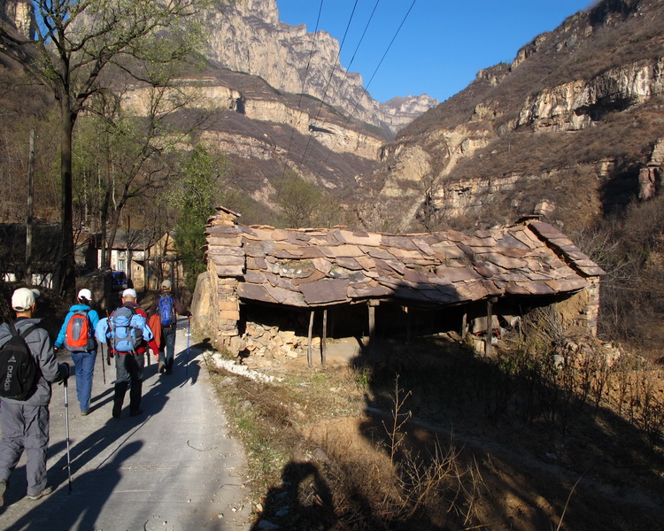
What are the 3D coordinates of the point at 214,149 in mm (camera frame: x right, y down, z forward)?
(-7106, -7052, 26562)

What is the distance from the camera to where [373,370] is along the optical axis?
962 centimetres

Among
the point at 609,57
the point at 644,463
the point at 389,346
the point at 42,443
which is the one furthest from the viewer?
the point at 609,57

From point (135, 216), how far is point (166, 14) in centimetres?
2377

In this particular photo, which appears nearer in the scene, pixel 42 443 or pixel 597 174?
pixel 42 443

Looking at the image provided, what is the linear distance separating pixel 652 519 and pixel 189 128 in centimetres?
2016

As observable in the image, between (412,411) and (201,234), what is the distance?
18.2 m

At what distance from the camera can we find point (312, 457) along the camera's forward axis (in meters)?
5.38

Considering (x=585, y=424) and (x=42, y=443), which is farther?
(x=585, y=424)

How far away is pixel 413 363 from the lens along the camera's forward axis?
34.2 ft

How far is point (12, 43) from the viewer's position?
44.0 feet

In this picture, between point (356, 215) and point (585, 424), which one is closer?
point (585, 424)

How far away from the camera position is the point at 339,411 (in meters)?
7.54

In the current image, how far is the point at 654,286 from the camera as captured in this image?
62.9 feet

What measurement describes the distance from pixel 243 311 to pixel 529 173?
140 ft

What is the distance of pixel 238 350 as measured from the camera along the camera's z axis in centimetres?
1016

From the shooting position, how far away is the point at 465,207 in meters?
49.2

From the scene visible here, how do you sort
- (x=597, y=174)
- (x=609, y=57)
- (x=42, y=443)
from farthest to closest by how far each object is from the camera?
(x=609, y=57) → (x=597, y=174) → (x=42, y=443)

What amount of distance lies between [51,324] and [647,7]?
241 feet

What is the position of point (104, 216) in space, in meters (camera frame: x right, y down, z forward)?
(-10.42, -2.25, 20.05)

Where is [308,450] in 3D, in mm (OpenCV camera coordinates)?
(-297, 2340, 5559)

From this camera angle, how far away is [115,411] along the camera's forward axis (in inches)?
236

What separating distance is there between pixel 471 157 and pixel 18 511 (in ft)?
199
